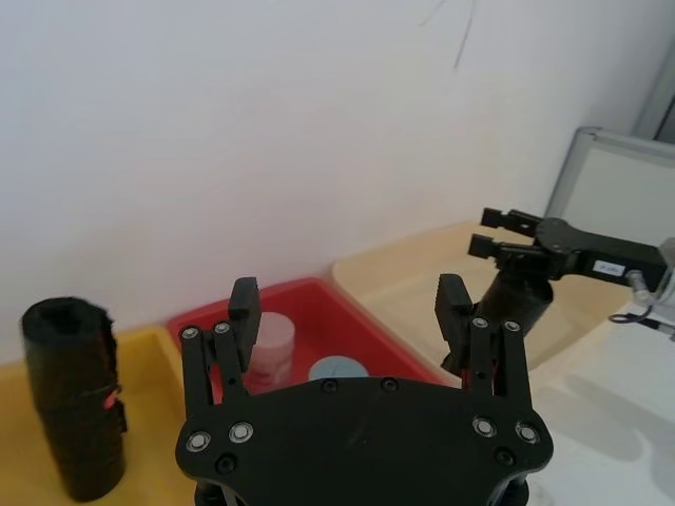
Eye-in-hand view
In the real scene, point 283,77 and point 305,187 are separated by 0.113 m, point to point.
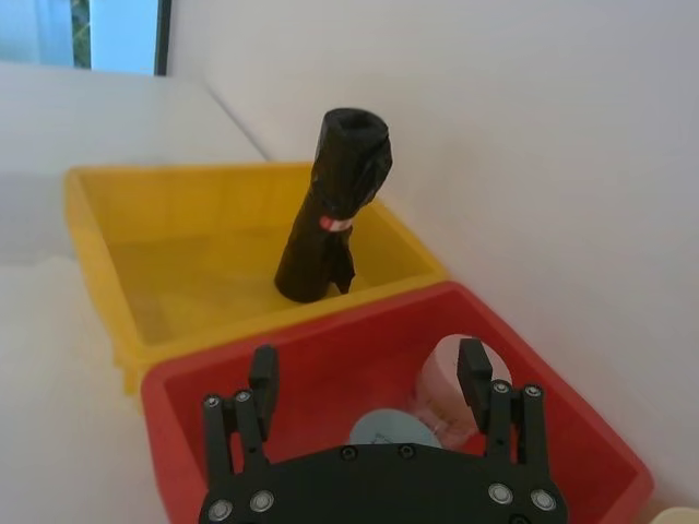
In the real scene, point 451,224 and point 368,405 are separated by 0.156 m, point to point.
